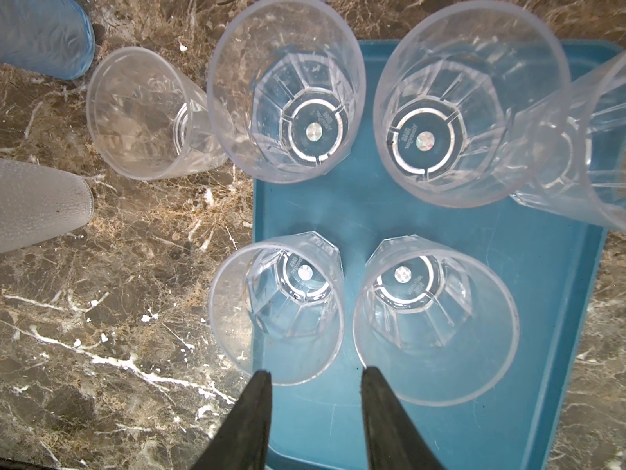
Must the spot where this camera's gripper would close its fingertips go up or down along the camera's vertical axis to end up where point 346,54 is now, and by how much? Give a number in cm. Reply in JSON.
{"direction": "up", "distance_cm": 13.6}

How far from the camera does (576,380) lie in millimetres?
225

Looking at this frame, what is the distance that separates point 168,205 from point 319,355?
0.20m

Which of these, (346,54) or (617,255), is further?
(617,255)

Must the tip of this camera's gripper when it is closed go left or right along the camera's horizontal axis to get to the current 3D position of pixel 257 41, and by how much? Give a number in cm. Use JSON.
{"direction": "left", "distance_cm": 3.2}

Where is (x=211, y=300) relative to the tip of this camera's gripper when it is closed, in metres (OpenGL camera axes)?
(-0.063, 0.013, -0.066)

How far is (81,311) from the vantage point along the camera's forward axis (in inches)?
11.85

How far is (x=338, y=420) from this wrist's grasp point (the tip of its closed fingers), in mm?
210

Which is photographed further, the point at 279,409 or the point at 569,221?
the point at 279,409

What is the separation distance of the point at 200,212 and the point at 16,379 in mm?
337

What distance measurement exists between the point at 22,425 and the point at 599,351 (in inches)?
25.62

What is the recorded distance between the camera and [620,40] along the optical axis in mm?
181

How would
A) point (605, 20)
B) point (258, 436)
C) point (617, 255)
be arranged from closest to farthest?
point (258, 436), point (605, 20), point (617, 255)

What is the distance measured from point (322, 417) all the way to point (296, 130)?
257 millimetres

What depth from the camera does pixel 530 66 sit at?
12.3 cm

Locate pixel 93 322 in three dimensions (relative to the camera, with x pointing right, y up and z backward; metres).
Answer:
(-0.249, -0.093, -0.301)

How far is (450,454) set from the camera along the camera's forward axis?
0.25m

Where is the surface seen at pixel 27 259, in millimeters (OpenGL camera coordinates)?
(-322, -26, -301)

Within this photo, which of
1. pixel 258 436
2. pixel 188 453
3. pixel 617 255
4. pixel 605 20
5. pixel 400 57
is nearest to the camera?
pixel 258 436

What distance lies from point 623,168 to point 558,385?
0.17m

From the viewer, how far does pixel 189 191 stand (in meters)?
0.25

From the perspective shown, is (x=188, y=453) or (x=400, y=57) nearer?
(x=400, y=57)

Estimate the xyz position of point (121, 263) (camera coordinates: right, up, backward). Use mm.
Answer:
(-203, -27, -281)

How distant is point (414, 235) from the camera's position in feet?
0.72

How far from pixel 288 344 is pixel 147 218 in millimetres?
189

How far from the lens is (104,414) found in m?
0.32

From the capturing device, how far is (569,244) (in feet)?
0.67
